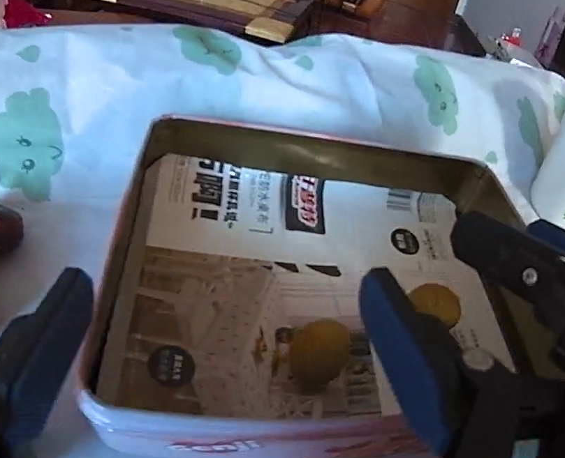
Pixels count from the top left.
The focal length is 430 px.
Query: Roughly how far is the point at (10, 3) from the point at (327, 436) in the actual scene (m)?
Result: 1.42 m
Query: Quick check: how far is the point at (499, 164) from the point at (360, 132) (m)?
Result: 0.15 m
Query: Checking: how far is the point at (499, 164) from my camera right now (m)?
Result: 0.33 m
Query: Of the point at (327, 436) and the point at (10, 3), which is a longer way from the camera?
Result: The point at (10, 3)
Query: Where along the depth axis is the point at (80, 364), counting from the camera (m)?
Result: 0.11 m
Query: how far the point at (347, 306) from the point at (80, 364)
In m, please.
Result: 0.13 m
